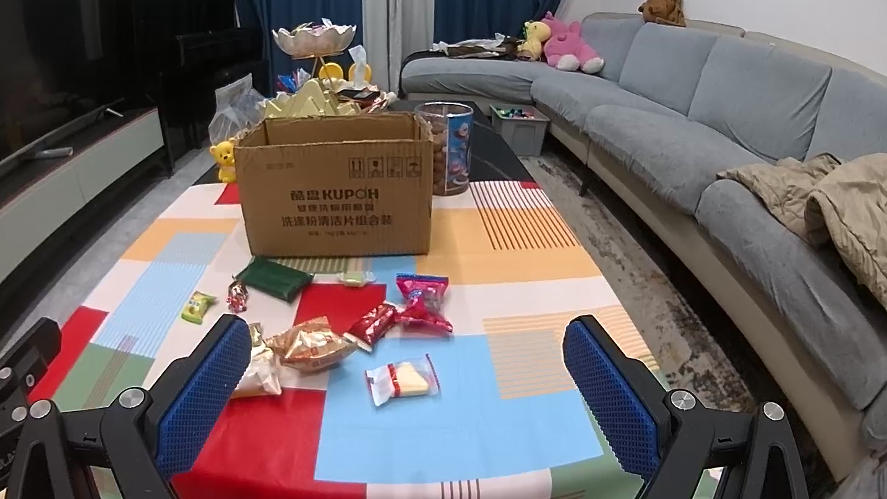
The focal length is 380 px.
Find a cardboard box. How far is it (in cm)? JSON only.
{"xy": [325, 186], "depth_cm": 42.8}
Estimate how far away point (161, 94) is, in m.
1.640
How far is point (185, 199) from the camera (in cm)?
63.5
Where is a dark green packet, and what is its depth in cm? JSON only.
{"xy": [279, 281], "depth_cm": 42.3}
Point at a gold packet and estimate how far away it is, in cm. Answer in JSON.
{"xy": [310, 345], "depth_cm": 30.3}
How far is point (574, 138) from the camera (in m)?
1.578
